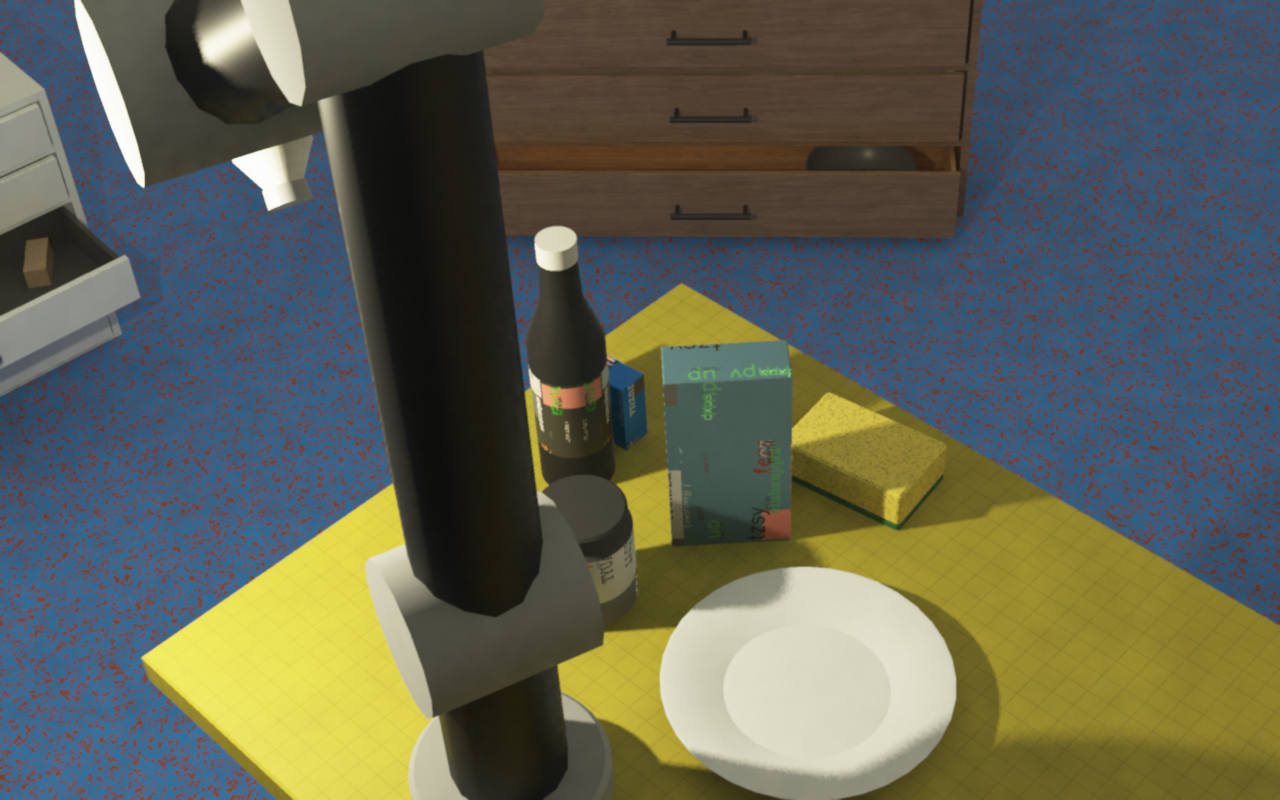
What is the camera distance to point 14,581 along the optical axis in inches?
105.50

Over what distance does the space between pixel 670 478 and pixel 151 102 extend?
538 mm

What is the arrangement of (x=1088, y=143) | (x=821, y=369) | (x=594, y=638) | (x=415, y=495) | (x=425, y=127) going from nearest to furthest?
(x=425, y=127), (x=415, y=495), (x=594, y=638), (x=821, y=369), (x=1088, y=143)

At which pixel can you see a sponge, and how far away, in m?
(865,460), 1.400 m

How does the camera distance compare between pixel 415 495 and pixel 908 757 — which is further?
pixel 908 757

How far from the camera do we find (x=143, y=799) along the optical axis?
238.4cm

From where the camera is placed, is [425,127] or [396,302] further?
[396,302]

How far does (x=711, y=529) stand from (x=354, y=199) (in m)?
0.59

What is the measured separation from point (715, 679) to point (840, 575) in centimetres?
12.7

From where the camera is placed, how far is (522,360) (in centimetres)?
298.7

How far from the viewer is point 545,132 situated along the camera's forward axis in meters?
3.14

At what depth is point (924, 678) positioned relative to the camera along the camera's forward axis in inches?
50.22

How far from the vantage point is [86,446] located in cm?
288.6

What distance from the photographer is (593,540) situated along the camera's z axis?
1275 millimetres

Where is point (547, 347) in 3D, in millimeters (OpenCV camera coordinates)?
(-68, -39, 1346)

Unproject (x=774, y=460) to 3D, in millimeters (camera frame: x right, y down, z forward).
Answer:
(98, 44, 1335)

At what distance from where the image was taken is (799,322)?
3.02 m

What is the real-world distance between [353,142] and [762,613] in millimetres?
608

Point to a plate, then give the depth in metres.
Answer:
(808, 683), 1.288 metres
